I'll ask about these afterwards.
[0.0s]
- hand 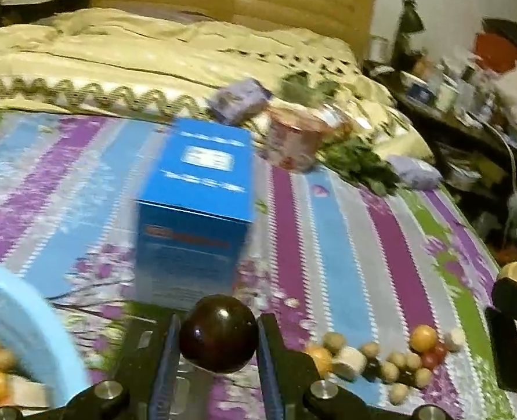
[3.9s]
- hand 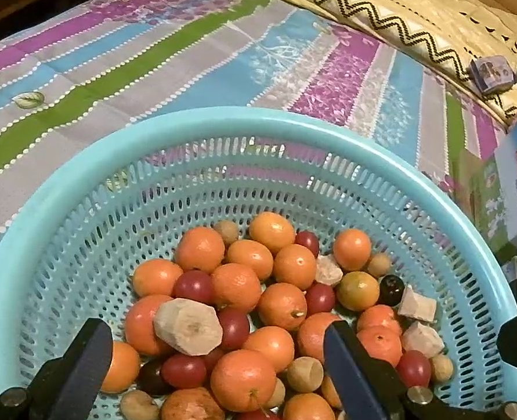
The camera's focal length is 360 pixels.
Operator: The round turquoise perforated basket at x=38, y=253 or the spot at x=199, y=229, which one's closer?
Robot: The round turquoise perforated basket at x=38, y=253.
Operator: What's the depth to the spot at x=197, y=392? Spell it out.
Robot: Two hundred one millimetres.
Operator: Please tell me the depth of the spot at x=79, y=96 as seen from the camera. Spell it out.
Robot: Three hundred seventy-six millimetres.
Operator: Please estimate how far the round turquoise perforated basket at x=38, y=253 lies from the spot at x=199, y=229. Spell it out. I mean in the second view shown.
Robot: One hundred thirty-six millimetres.
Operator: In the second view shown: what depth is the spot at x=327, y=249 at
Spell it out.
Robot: Three hundred twenty-six millimetres.
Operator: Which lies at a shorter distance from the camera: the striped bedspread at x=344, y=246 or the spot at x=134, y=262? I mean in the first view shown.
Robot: The spot at x=134, y=262.
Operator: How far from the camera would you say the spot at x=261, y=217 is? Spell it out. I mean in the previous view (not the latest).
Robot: Five hundred seventy-nine millimetres.
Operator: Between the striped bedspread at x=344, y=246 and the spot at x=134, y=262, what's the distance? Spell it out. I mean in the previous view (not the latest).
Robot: Three hundred ninety millimetres.
